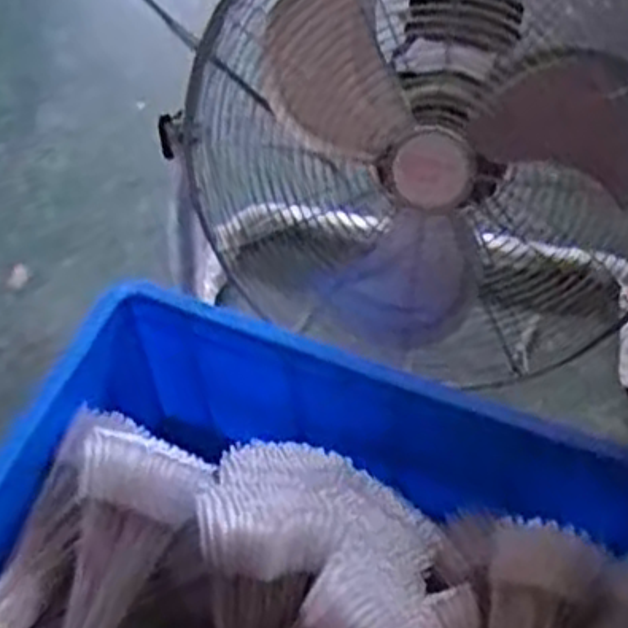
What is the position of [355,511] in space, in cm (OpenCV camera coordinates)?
(3.3, 15.5, 82.2)

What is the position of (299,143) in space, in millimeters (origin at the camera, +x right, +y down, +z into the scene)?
(-13, -150, 922)

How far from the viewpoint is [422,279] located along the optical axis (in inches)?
38.93

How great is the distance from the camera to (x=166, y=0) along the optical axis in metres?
1.477

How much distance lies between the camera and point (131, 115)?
130.8cm

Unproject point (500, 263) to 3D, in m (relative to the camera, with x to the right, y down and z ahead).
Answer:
(0.209, -0.057, 1.175)

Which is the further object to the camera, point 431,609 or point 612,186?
point 612,186

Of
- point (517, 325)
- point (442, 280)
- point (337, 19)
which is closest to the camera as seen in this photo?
point (337, 19)

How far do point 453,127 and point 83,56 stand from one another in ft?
2.008

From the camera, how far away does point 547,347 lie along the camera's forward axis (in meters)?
1.193

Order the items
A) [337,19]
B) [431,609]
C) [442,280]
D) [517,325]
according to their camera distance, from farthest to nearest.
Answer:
[517,325] > [442,280] > [337,19] > [431,609]

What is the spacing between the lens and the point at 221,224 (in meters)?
1.057

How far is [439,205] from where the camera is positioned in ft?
3.014

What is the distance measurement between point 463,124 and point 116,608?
493 mm

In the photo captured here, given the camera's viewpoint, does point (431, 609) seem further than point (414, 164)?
No

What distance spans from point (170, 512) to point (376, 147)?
0.362 m

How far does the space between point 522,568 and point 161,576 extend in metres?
0.289

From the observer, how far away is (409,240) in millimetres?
977

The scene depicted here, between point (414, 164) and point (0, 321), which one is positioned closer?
point (414, 164)

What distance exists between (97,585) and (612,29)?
0.656 m

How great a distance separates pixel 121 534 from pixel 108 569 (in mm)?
30

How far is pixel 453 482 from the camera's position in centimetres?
96.9

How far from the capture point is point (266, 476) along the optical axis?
32.99 inches
